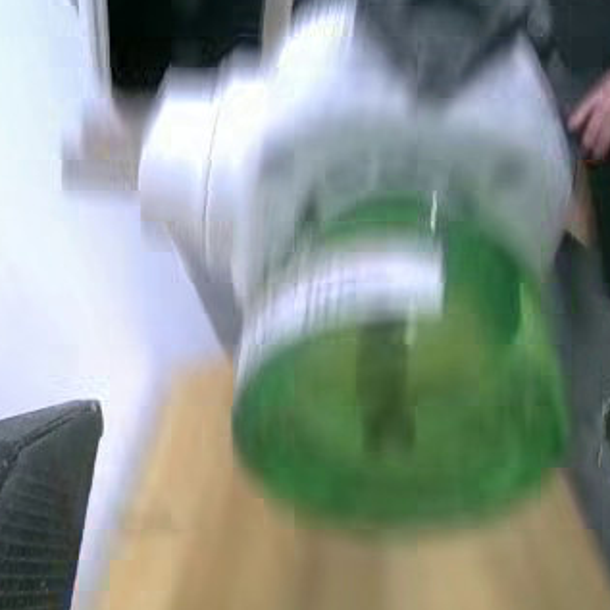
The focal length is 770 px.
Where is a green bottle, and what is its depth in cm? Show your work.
Location: (364, 437)
Edge pixels: (236, 400), (549, 330)
Size in pixels = sqrt((549 - 236)^2 + (400 - 330)^2) = 321 px
Physical size: about 4.7 cm
Distance = focal length * physical size / size in pixels = 770 * 4.7 / 321 = 11.3 cm
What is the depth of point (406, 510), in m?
0.117
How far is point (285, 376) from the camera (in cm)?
10.8
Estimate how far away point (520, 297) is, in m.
0.110
